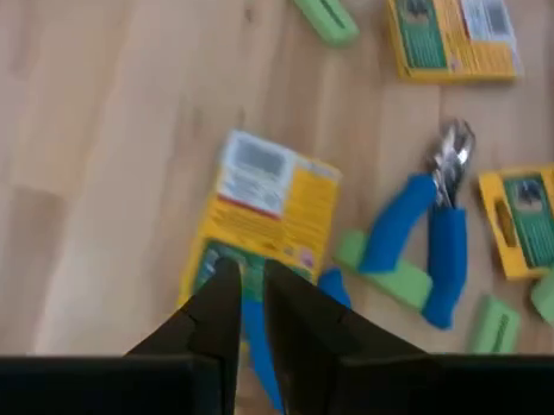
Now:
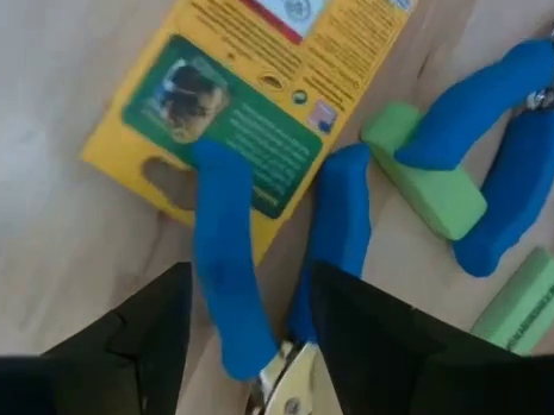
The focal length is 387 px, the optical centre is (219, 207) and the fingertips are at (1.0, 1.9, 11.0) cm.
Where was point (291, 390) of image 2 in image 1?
out of view
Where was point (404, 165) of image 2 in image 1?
[367, 273]
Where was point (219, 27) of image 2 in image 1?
[231, 226]
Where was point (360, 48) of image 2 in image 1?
[315, 210]
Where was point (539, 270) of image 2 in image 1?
[488, 310]
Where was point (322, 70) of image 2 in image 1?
[297, 230]
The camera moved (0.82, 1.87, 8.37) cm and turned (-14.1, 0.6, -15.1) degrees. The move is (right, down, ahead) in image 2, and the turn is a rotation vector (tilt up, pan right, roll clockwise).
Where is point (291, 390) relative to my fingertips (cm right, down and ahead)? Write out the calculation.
In image 1: out of view, so can't triangulate
Depth by eye: about 14.1 cm
Right of the camera = (x - centre x) * depth / focal length = (291 - 219) * 14.1 / 387 = 2.6 cm
Down from the camera = (y - centre y) * depth / focal length = (390 - 207) * 14.1 / 387 = 6.7 cm
Offset = (right, down, depth) - fingertips = (2.6, 6.7, 14.1) - (1.0, 1.9, 11.0) = (1.6, 4.8, 3.1) cm
Would closing now pinch that exact spot? no
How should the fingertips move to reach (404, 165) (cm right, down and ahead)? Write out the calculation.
In image 1: (367, 273)
Lens distortion: small
Without the rotation = (367, 273) rotated by (14.1, -0.6, 15.1) degrees = (350, 213)
Parallax in x = 350 - 404 = -54 px
Pixels from centre = 350 - 219 = 131 px
Depth = (focal length * move right - pixels from centre * move ahead) / parallax = (387 * 0.82 - 131 * 8.37) / (-54) = (317.34 - 1096.47) / (-54) = -779.13 / (-54) = 14.4 cm
Right of the camera = (x - centre x) * depth / focal length = (404 - 219) * 14.4 / 387 = 6.9 cm
Down from the camera = (y - centre y) * depth / focal length = (165 - 207) * 14.4 / 387 = -1.6 cm
Offset = (right, down, depth) - fingertips = (6.9, -1.6, 14.4) - (1.0, 1.9, 11.0) = (5.9, -3.5, 3.4) cm
Would closing now pinch that exact spot? no
